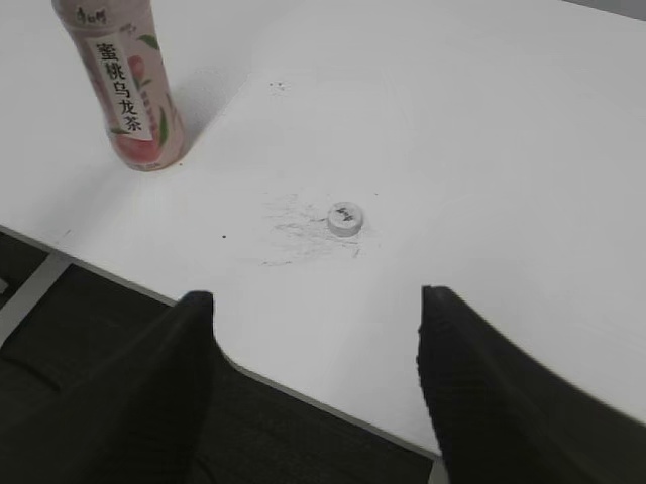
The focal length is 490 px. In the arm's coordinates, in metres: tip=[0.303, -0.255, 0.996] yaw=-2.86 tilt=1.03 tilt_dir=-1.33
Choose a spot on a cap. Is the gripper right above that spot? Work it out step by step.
Cap: at (345, 218)
Going straight down, the gripper lands at: (289, 475)
Gap right in the image ≈ 0.042 m
Gap up in the image ≈ 0.189 m
Image right, in the arm's axes = (cos(yaw), sin(yaw)) = (cos(-2.86), sin(-2.86)) = (-0.961, -0.278)
Image up, in the arm's axes = (-sin(yaw), cos(yaw)) = (0.278, -0.961)
Move = gap right × image right + gap up × image up = 0.042 × (-0.961, -0.278) + 0.189 × (0.278, -0.961) = (0.012, -0.193) m
New position = tip + move = (0.303, -0.255) + (0.012, -0.193) = (0.315, -0.448) m
Distance to move = √(0.012² + (-0.193)²) = 0.193 m
Lined up (within 0.02 m)? 0.193 ≥ 0.02, so no
